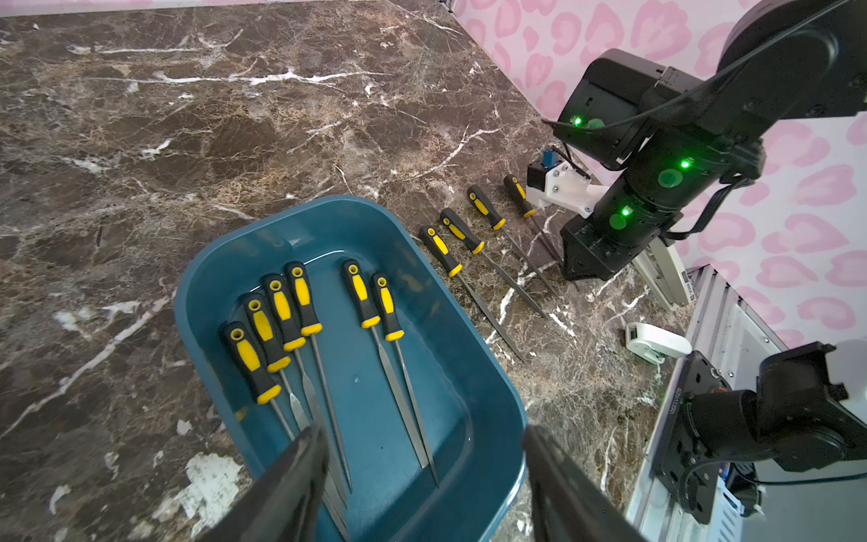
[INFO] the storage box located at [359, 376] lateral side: Left
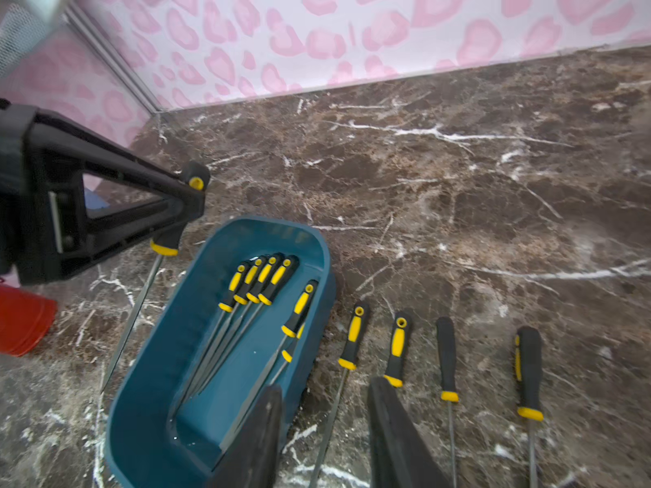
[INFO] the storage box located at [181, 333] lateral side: Left
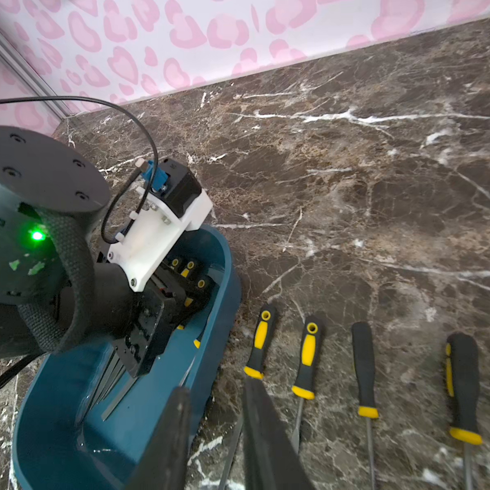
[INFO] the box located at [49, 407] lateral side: Left
